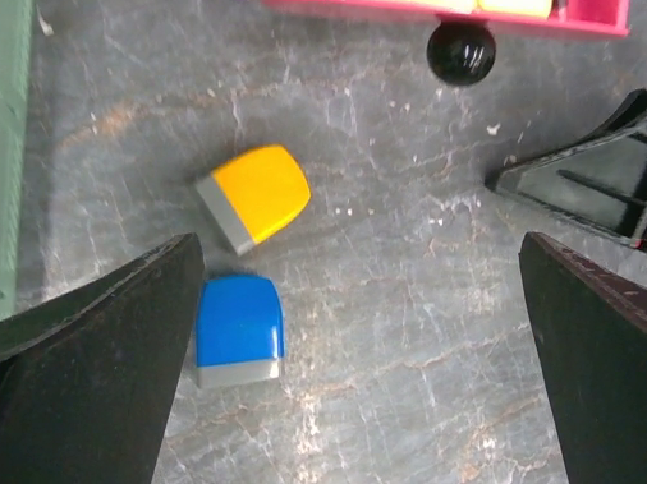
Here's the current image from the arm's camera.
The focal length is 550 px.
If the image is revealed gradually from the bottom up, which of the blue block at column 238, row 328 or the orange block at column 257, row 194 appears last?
The orange block

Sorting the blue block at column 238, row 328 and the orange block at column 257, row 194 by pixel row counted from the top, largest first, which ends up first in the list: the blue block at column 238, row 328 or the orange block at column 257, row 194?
The blue block

